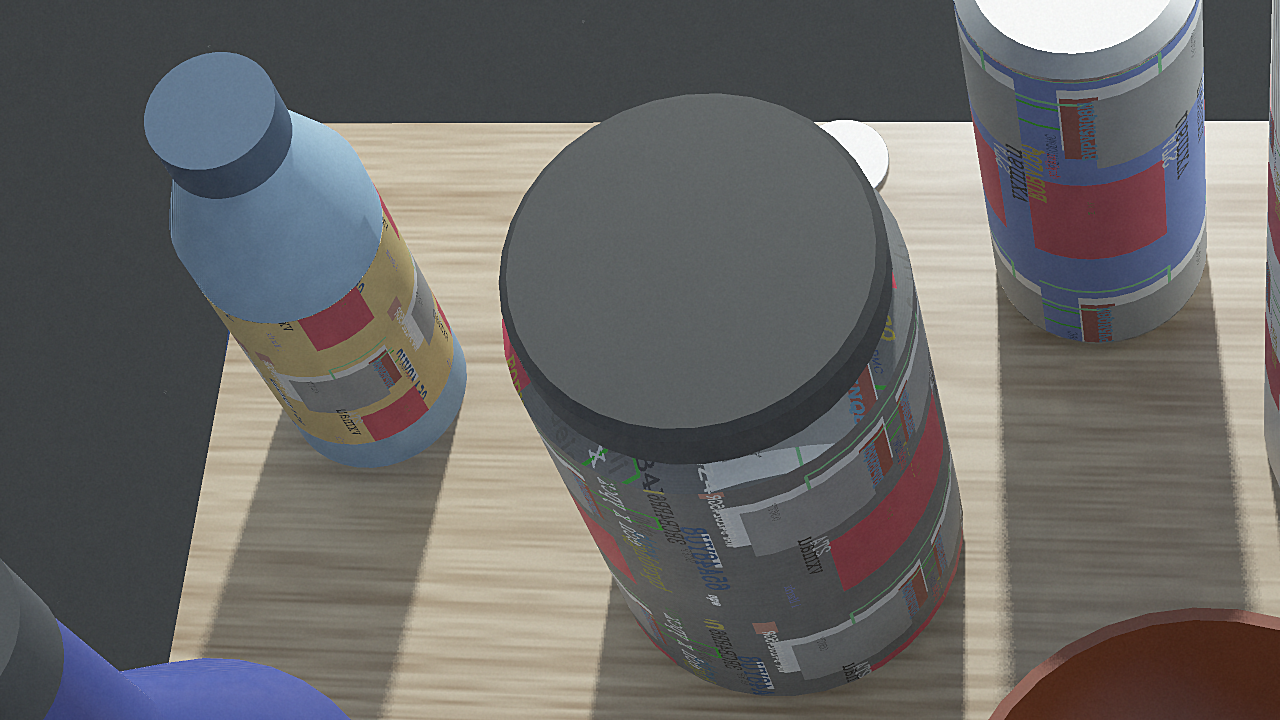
please estimate depth for the surface at <1135, 322>
[cm] No need to be exact. Don't use digits.
Answer: Seventy centimetres
camera to the surface at <374, 487> distance pls
[cm] No need to be exact. Don't use digits.
Answer: Seventy-four centimetres
What depth would a depth sensor at the camera report for the bottle near <304, 264> (cm)? No need to be exact. Don't use digits.
Answer: Sixty-five centimetres
Given the surface at <137, 695> and the jar near <737, 389>, return the one farther from the camera.
Answer: The jar near <737, 389>
Depth of the surface at <1113, 342> from the viewer (cm)? No need to be exact. Don't use digits.
Answer: Seventy-one centimetres
The surface at <659, 497> is how far from the camera (cm)? No need to be exact. Don't use digits.
Answer: Fifty-eight centimetres
What's the distance to the surface at <791, 179> from the camera position (cm)? No need to be exact. Don't use digits.
Answer: Fifty-eight centimetres
